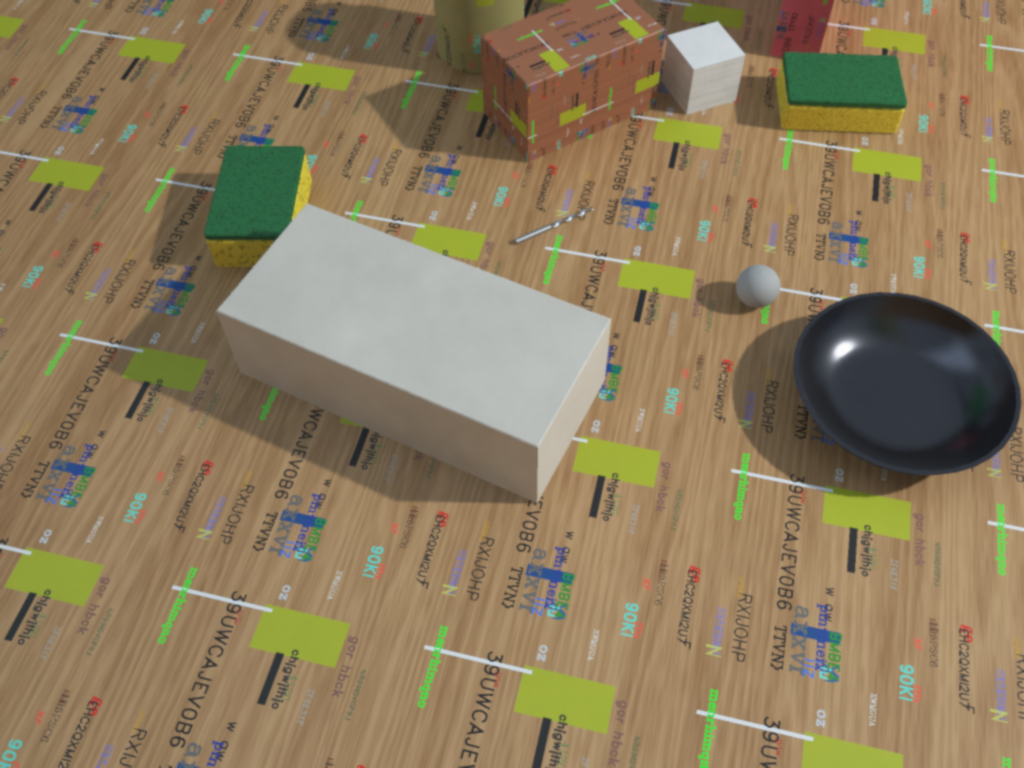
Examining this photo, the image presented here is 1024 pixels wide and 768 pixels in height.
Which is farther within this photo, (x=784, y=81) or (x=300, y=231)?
(x=784, y=81)

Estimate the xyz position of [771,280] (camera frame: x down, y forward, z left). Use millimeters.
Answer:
(-70, 697, -176)

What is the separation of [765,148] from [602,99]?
0.135 metres

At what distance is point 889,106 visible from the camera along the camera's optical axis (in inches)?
31.21

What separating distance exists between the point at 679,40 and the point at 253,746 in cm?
60.2

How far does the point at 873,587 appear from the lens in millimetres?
600

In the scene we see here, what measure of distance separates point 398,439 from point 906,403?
13.00 inches

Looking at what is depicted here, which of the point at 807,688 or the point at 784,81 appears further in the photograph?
the point at 784,81

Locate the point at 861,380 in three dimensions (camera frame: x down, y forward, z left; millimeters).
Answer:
(-2, 678, -231)

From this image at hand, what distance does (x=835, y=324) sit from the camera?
686 mm

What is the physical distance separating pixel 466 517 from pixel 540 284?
191 mm

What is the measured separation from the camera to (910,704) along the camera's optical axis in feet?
1.842

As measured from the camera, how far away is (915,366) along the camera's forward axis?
68.4 cm

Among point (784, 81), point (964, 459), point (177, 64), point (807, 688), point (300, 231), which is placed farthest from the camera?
point (177, 64)

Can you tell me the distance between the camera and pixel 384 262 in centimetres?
65.7

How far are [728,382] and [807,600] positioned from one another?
0.513ft

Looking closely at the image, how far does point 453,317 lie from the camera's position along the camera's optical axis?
2.069 feet

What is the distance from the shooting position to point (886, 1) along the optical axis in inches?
35.92

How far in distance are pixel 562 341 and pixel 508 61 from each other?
25.5cm

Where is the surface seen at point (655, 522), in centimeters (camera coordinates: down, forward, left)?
(8.4, 62.6, -8.8)

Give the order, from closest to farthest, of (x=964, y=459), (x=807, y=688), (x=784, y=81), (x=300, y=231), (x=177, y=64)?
(x=807, y=688), (x=964, y=459), (x=300, y=231), (x=784, y=81), (x=177, y=64)

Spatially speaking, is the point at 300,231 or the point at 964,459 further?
the point at 300,231

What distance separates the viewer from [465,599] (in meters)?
0.599
